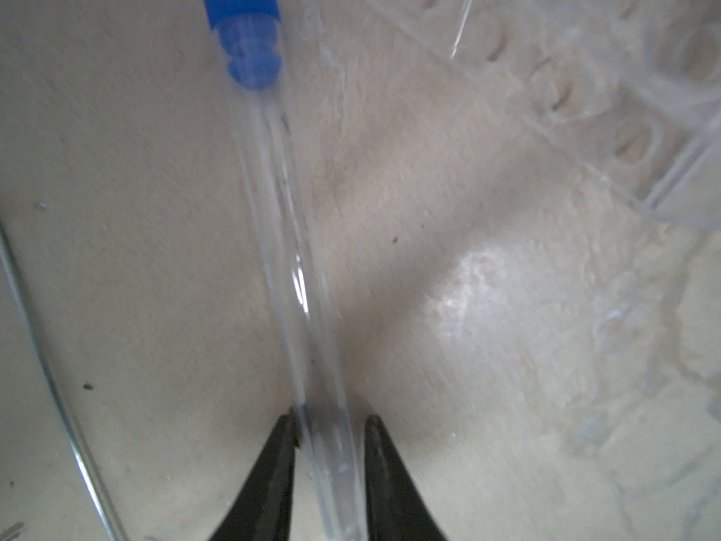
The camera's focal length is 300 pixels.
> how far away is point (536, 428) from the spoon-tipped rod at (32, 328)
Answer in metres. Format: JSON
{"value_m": 0.160}
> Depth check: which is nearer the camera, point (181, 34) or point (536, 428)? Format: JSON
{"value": "point (181, 34)"}
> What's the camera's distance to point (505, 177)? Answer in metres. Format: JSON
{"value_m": 0.081}
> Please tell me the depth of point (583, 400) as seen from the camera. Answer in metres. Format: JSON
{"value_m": 0.098}
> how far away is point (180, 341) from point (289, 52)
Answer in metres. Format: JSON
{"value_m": 0.082}
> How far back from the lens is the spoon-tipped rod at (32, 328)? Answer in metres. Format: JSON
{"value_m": 0.087}
